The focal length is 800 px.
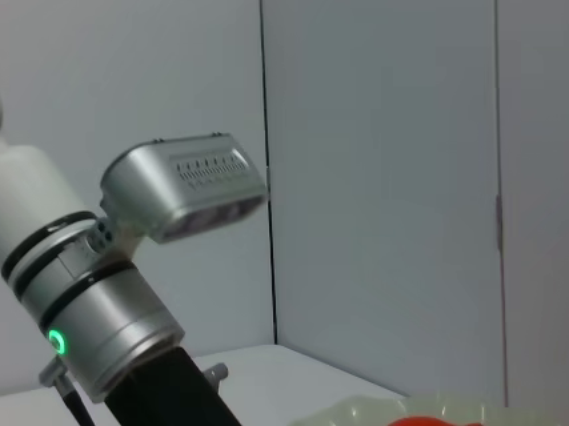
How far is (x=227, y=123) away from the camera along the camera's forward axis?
997 millimetres

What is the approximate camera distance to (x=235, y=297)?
1.027m

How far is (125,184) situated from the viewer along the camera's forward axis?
0.412m

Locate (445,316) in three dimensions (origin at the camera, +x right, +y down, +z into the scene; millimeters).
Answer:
(152, 97, 769)

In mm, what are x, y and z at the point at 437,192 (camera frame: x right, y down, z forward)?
(144, -19, 758)

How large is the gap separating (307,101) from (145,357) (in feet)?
1.820

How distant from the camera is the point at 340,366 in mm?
935

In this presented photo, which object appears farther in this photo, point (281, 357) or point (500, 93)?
point (281, 357)

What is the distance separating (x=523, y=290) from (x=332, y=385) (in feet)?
0.901

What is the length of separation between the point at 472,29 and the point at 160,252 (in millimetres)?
466

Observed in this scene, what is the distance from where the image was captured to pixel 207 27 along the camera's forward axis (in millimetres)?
970

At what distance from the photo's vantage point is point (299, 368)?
0.945 metres

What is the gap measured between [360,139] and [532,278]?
0.843ft

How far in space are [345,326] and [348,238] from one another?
0.103 meters

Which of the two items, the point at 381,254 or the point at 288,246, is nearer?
the point at 381,254

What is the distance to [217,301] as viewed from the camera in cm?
101.6

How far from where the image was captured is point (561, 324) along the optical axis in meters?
0.651

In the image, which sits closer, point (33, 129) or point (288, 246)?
point (33, 129)

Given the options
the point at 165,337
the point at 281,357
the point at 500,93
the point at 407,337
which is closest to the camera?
the point at 165,337

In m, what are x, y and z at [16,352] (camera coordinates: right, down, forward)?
(-0.297, 0.154, 0.907)

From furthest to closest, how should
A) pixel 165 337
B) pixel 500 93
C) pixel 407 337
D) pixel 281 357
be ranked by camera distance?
pixel 281 357 → pixel 407 337 → pixel 500 93 → pixel 165 337

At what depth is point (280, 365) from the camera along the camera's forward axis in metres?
0.960

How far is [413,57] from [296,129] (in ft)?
0.756
